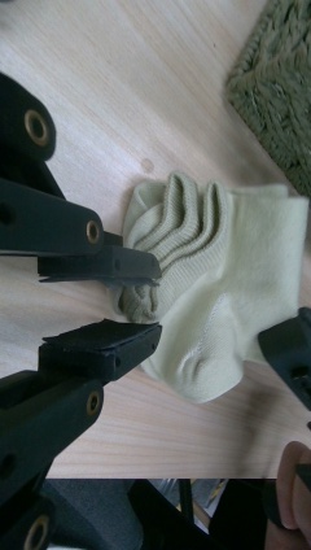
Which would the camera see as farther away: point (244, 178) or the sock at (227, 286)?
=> point (244, 178)
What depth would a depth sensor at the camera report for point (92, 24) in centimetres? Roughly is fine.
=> 10
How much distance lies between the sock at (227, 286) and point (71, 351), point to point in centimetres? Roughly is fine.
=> 6
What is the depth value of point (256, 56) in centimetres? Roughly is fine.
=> 12
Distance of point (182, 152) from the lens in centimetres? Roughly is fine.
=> 13
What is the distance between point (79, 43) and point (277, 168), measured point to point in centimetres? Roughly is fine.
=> 12
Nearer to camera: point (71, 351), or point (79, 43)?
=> point (71, 351)
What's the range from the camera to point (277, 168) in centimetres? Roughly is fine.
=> 16
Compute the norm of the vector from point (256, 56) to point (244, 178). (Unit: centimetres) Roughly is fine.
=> 5
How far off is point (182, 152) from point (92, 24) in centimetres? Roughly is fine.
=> 6
